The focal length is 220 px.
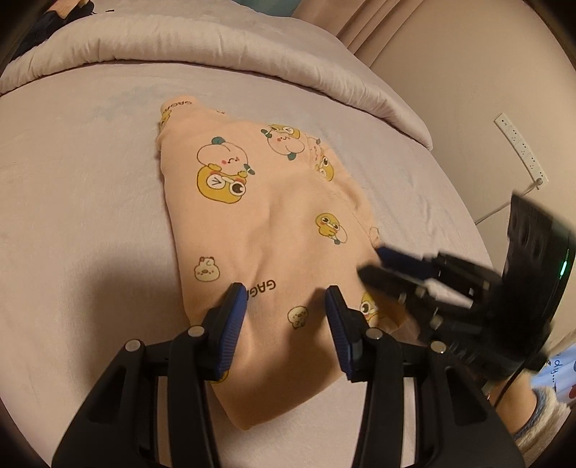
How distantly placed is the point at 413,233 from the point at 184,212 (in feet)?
0.950

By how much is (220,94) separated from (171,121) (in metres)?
0.149

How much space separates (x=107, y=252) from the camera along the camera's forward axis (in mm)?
99

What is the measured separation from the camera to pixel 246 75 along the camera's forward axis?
0.298m

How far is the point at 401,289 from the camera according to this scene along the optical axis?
13.3 centimetres

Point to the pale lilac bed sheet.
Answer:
[79, 223]

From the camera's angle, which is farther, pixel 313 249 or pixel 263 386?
pixel 313 249

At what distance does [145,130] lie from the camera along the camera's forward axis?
0.519 feet

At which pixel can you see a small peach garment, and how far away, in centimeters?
(273, 230), 13.0 centimeters

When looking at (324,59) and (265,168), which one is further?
(324,59)

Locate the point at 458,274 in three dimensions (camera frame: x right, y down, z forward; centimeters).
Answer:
(13.6, 3.2, 13.6)

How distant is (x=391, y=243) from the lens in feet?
0.777

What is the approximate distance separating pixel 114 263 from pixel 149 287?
2.7 cm

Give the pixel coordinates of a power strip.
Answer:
(521,147)

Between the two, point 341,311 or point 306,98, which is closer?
point 341,311

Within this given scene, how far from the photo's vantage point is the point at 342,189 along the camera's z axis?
20.4cm

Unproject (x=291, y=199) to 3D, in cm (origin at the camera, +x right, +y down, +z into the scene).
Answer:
(0.2, -2.3, 14.6)

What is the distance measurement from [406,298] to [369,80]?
0.581m

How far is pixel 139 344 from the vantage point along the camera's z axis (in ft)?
0.198

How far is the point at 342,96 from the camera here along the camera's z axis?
413 millimetres
